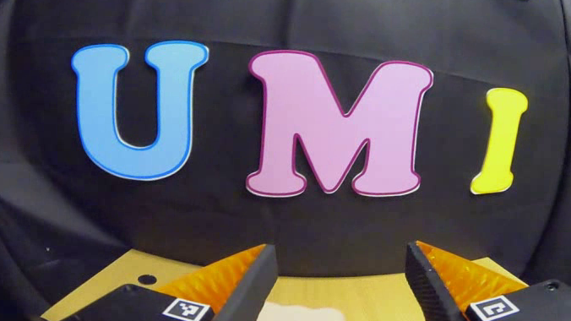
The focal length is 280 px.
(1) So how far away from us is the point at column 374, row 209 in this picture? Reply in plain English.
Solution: The point at column 374, row 209 sits 20.3 inches from the camera.
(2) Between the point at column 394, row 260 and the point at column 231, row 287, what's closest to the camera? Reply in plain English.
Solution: Of the point at column 394, row 260 and the point at column 231, row 287, nearest the camera position is the point at column 231, row 287.
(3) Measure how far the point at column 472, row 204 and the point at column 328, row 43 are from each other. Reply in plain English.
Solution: The Euclidean distance from the point at column 472, row 204 to the point at column 328, row 43 measures 20.4 inches.
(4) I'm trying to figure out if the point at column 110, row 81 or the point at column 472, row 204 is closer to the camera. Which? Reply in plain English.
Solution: Looking at the point at column 110, row 81 and the point at column 472, row 204, the camera sits closer to the point at column 110, row 81.
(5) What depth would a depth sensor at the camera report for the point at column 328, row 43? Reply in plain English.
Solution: Judging by eye, the point at column 328, row 43 is 17.5 inches from the camera.
